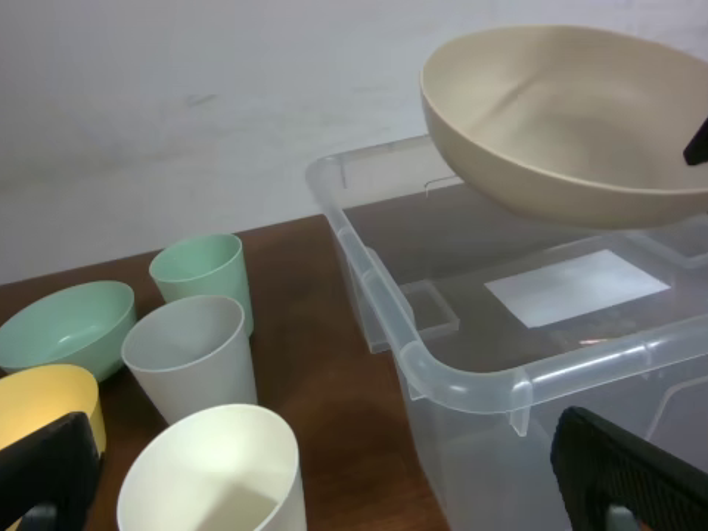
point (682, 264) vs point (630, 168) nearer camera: point (630, 168)
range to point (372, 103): 588 mm
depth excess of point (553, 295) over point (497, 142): 63 mm
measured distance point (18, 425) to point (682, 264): 537 mm
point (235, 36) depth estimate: 523 mm
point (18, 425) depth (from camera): 324 mm
